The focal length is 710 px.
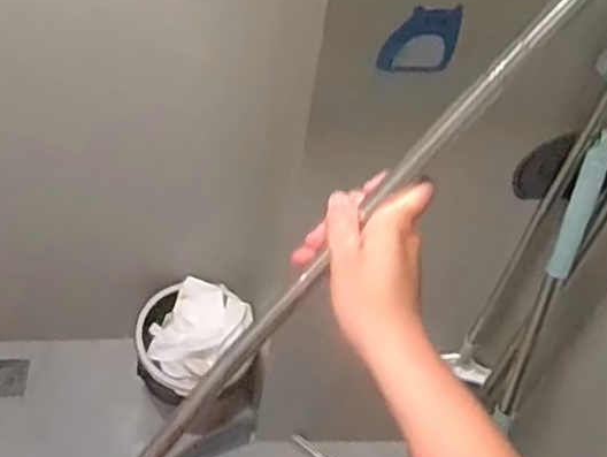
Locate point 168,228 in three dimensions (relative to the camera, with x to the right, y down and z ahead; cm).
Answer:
(-30.4, 0.1, 159.0)

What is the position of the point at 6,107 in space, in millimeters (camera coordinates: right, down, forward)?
(-589, -237, 1330)

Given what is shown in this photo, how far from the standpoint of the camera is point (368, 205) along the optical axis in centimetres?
51.7

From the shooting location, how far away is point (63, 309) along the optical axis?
5.435 feet

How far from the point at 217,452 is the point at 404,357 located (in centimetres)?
121.3

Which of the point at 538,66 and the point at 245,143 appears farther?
the point at 245,143

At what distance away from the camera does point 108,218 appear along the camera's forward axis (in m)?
1.57

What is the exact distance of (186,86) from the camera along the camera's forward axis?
143.3 cm

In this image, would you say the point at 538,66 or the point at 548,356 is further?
the point at 548,356

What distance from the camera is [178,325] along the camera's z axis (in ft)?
5.00

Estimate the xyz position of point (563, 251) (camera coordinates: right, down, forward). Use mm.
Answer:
(339, 25, 1051)

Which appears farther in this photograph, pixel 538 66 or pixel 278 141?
pixel 278 141

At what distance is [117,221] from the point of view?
5.171ft

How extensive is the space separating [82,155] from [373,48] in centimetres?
81.8

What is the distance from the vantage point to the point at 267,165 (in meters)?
1.52

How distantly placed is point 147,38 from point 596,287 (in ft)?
3.02

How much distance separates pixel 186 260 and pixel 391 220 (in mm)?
1174

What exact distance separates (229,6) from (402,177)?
0.94 meters

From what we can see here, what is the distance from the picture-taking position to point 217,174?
5.050ft

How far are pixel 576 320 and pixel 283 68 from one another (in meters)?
0.70

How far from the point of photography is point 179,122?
147.6cm

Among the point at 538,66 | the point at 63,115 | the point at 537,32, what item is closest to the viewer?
the point at 537,32

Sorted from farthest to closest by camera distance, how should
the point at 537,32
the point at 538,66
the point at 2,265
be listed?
the point at 2,265 → the point at 538,66 → the point at 537,32
